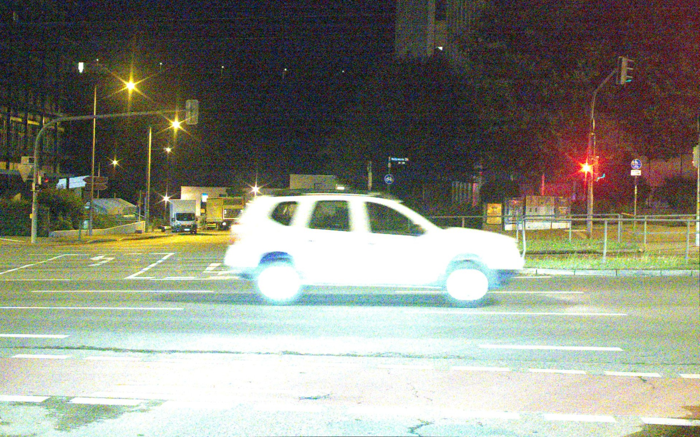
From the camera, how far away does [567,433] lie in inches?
340

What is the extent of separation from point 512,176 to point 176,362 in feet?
172

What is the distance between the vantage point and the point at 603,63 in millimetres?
52056

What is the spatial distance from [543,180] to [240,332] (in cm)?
5028

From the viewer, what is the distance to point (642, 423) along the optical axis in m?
9.07

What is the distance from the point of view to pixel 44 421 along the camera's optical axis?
8629mm

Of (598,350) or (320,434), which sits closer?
(320,434)

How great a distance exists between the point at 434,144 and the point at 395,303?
39.7 m

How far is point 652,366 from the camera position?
1241 centimetres

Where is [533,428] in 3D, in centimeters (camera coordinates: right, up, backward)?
(131, -150, -880)

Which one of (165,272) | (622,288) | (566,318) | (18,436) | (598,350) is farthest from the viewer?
(165,272)

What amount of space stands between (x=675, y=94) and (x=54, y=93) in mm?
38205

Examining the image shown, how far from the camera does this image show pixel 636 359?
1274 cm

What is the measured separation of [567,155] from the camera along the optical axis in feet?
169

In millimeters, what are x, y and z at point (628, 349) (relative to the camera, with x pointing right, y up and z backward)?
(3044, -1456, -13532)

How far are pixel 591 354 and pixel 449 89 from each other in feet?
153

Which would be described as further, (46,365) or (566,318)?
(566,318)

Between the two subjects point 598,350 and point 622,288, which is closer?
point 598,350

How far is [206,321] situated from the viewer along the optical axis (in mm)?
15621

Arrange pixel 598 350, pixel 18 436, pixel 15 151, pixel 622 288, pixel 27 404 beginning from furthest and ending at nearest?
pixel 15 151, pixel 622 288, pixel 598 350, pixel 27 404, pixel 18 436

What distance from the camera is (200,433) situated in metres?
8.39

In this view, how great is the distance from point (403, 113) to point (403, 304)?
4003cm

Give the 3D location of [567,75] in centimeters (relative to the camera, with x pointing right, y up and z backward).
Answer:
(898, 561, -5102)
